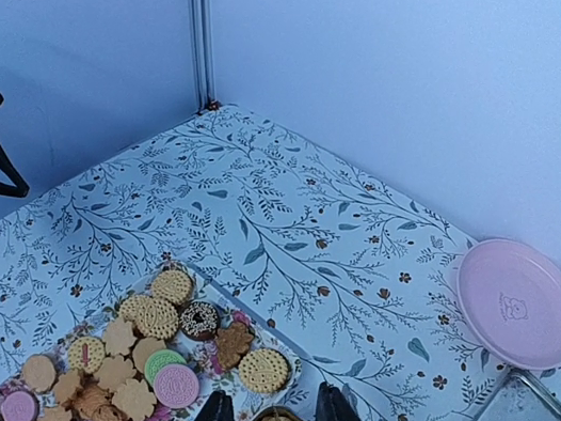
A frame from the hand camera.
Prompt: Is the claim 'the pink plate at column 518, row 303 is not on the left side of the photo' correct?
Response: yes

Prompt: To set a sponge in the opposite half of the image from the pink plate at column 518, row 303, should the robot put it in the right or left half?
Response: left

